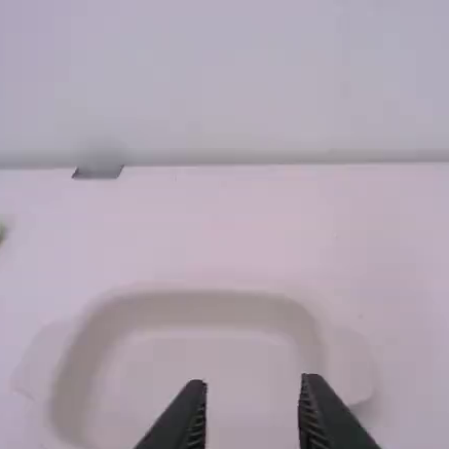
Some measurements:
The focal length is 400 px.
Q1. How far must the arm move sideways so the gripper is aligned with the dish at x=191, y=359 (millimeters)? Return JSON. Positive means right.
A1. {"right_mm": -50}

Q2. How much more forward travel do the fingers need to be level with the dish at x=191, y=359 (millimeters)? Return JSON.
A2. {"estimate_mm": 180}

